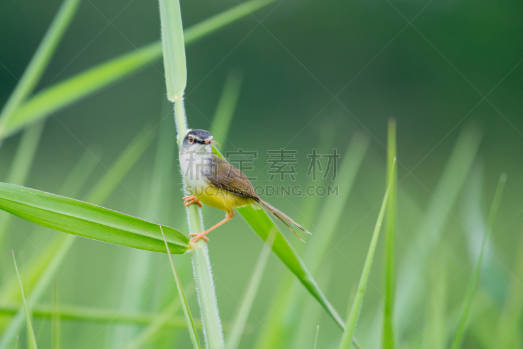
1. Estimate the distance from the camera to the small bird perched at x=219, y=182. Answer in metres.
About 0.401 m
